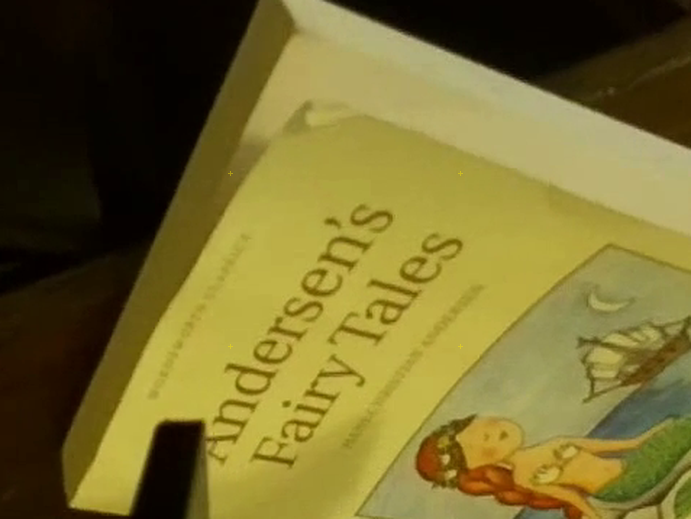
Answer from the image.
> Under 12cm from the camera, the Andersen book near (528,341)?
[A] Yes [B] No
[B] No
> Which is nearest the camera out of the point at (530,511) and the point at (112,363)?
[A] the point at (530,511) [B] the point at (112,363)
[B] the point at (112,363)
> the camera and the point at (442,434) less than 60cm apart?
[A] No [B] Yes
[B] Yes
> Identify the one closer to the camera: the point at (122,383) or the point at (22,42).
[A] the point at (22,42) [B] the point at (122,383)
[B] the point at (122,383)
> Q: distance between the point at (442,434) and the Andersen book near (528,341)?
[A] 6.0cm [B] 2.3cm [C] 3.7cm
[C] 3.7cm
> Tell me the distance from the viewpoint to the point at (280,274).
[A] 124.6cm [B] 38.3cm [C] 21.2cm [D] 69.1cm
[C] 21.2cm
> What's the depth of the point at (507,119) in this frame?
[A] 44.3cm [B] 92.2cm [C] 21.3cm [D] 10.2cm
[C] 21.3cm
